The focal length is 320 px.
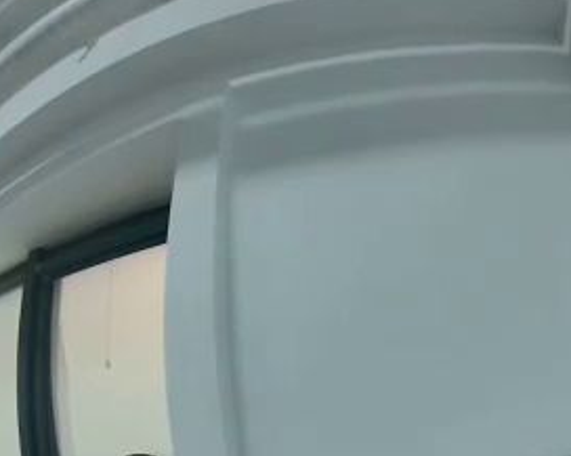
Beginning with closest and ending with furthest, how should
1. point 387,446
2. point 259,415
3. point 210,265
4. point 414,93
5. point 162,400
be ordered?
1. point 387,446
2. point 259,415
3. point 210,265
4. point 414,93
5. point 162,400

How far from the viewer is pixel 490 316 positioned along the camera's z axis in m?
0.441

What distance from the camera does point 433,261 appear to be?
0.520 m

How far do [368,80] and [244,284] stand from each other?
575mm

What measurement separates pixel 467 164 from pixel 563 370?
17.56 inches

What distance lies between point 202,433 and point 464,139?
765 mm

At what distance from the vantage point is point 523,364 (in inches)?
15.10

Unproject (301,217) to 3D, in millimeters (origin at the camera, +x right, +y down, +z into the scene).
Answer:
(30, -21, 649)

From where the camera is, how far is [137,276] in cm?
108.0

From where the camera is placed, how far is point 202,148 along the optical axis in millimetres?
761

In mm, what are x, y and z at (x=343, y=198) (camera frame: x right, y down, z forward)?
(111, -60, 641)

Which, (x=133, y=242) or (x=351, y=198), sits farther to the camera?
(x=133, y=242)

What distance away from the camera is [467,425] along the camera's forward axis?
0.371 metres

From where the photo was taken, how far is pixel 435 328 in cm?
46.3

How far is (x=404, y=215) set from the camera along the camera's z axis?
22.91 inches

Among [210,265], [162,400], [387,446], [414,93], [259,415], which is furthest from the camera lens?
[162,400]

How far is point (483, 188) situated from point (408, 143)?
0.187 m

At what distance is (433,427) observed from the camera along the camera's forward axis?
0.388 m

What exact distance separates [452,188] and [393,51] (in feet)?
1.553

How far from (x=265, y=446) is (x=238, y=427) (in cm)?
5.8

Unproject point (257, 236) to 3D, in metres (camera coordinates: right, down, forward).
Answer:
(-0.056, 0.016, 0.660)

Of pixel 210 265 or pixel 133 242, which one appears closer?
pixel 210 265

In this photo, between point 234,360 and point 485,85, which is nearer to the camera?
point 234,360
